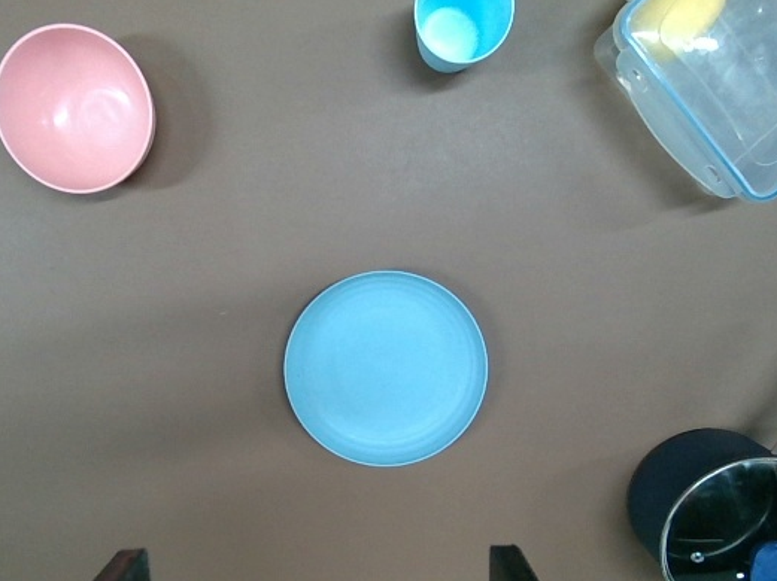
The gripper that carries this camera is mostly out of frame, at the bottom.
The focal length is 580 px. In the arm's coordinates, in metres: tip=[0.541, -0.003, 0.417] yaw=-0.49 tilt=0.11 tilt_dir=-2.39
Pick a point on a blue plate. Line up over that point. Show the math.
Blue plate: pixel (388, 361)
Spot straight below the gripper: (360, 311)
Gap right in the image ~ 0.027 m
Gap up in the image ~ -0.051 m
Image right, in the arm's axes = (cos(yaw), sin(yaw)) = (cos(-0.49), sin(-0.49)) = (0.882, -0.471)
Image up, in the arm's axes = (-sin(yaw), cos(yaw)) = (0.471, 0.882)
Move = gap right * image right + gap up * image up = 0.027 * (0.882, -0.471) + (-0.051) * (0.471, 0.882) = (0.000, -0.058) m
Target = tip + move = (0.541, -0.003) + (0.000, -0.058) = (0.541, -0.061) m
Distance to move = sqrt(0.000**2 + (-0.058)**2) = 0.058 m
Lined up before moving (within 0.02 m)? 0.058 >= 0.02, so no
